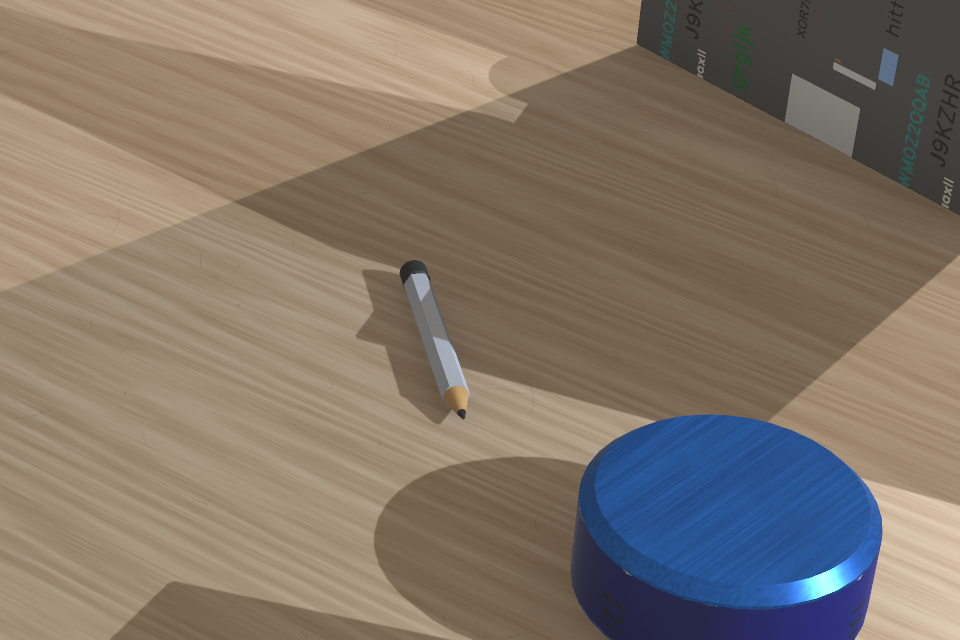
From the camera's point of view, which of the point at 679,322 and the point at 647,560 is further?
the point at 679,322

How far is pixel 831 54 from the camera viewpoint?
2.892 ft

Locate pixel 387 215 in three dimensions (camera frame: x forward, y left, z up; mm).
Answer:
(835, 33, 37)

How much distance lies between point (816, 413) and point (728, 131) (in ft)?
0.605

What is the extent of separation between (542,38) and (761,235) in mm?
164

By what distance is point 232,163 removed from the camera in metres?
0.858

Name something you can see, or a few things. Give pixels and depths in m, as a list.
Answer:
- pencil [435,336]: 0.757 m

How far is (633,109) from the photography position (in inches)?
35.97

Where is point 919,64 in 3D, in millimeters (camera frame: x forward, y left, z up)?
(851, -159, 93)

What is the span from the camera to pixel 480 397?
746mm

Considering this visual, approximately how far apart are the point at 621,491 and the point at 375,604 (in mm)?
76

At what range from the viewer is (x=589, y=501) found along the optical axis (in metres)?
0.650

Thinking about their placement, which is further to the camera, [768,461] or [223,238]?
[223,238]

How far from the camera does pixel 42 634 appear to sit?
0.639 metres

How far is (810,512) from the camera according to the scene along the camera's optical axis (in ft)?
2.133

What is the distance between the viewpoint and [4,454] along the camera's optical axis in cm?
70.5

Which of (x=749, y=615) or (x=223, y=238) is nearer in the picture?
(x=749, y=615)

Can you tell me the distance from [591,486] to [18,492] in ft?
0.559
